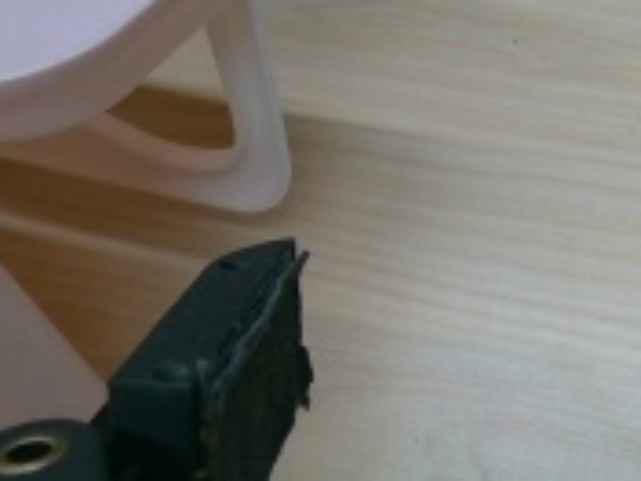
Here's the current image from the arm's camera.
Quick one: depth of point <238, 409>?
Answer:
76 mm
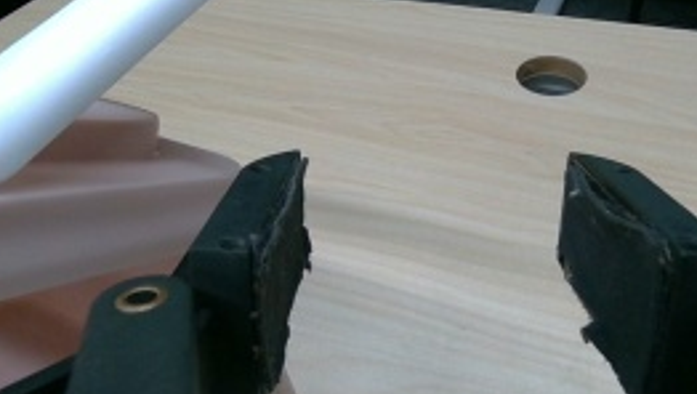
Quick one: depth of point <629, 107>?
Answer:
371 mm
